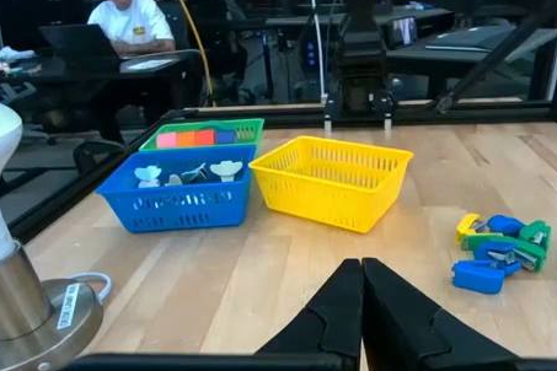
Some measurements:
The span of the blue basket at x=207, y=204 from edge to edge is 5.8 inches.
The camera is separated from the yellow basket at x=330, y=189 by 15.4 inches.
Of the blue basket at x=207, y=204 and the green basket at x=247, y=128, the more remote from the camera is the green basket.
